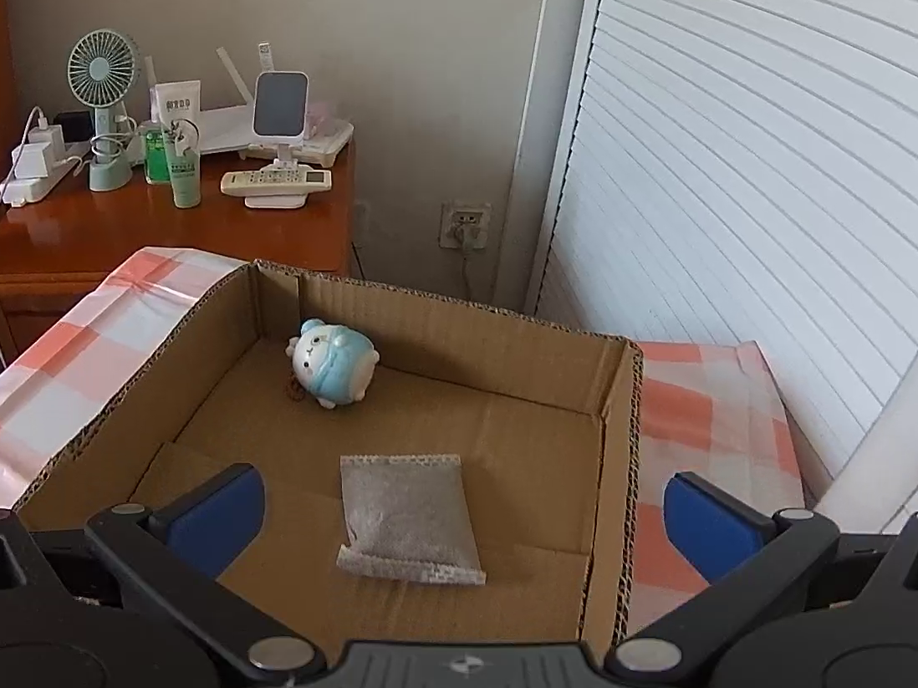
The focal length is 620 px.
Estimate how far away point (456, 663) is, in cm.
5.6
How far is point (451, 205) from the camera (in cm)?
106.9
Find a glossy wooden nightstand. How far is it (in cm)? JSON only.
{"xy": [58, 248], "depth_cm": 60.7}
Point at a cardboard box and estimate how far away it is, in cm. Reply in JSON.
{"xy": [536, 406], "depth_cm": 39.8}
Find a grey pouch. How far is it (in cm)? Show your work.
Location: (405, 512)
Edge pixels: (345, 519), (469, 519)
Span in the image = 469 - 345 = 124 px
Physical span ≈ 6.2 cm
Depth = focal length × physical span / span in the image = 620 × 6.2 / 124 = 31.0 cm
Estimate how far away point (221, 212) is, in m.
0.70
